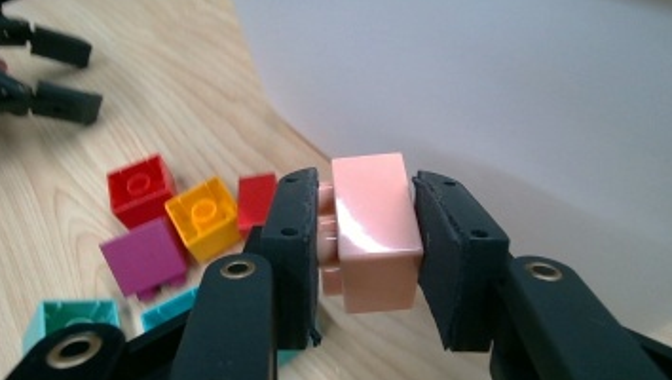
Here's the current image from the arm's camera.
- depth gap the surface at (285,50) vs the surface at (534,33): 10cm
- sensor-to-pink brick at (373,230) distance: 10cm
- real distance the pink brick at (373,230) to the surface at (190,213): 15cm
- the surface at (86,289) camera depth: 21cm
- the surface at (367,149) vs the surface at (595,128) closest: the surface at (595,128)
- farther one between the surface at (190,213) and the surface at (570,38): the surface at (190,213)
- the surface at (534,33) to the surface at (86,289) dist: 23cm
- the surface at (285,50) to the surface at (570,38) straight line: 13cm
